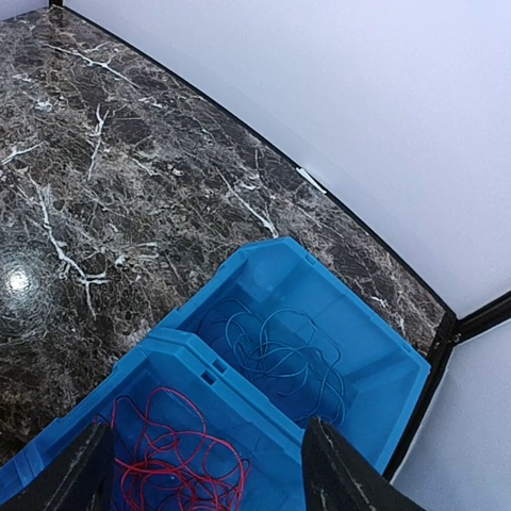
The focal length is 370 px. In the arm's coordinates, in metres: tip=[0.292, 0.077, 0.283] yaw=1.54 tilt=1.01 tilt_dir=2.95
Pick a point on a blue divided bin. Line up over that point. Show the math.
Blue divided bin: pixel (275, 313)
Where the gripper would land: (140, 450)
Gap right in the picture ~ 0.142 m
Gap up in the picture ~ 0.153 m
Picture right, in the arm's axes = (cos(yaw), sin(yaw)) = (cos(1.54), sin(1.54)) = (0.031, 1.000)
Picture up, in the arm's axes = (-sin(yaw), cos(yaw)) = (-1.000, 0.031)
Move = gap right * picture right + gap up * picture up = 0.142 * (0.031, 1.000) + 0.153 * (-1.000, 0.031) = (-0.149, 0.147) m
Goal = tip + move = (0.292, 0.077) + (-0.149, 0.147) = (0.143, 0.224) m
Length of the move = sqrt((-0.149)**2 + 0.147**2) = 0.209 m
Already lined up (within 0.02 m)? 0.209 >= 0.02, so no
